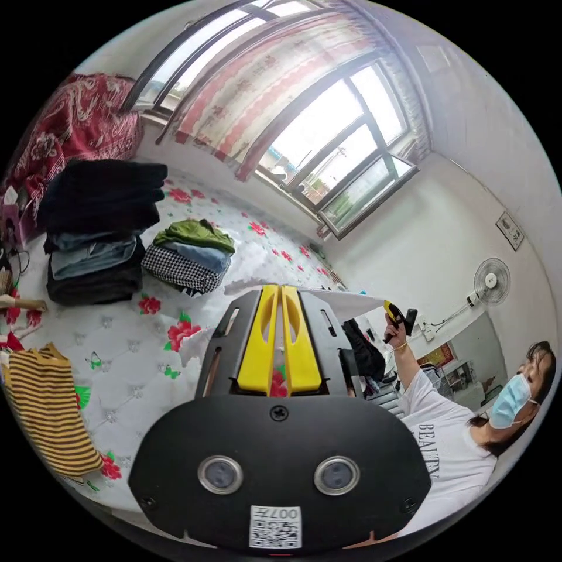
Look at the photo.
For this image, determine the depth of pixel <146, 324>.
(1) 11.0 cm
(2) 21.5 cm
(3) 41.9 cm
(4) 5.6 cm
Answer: 3
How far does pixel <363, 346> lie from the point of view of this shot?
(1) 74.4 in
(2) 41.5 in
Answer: 2
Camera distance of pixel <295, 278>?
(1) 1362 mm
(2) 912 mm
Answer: 1
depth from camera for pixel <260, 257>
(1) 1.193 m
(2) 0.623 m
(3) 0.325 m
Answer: 1
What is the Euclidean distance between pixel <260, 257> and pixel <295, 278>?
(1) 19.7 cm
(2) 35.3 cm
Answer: 2
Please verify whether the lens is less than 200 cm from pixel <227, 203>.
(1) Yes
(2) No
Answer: 1
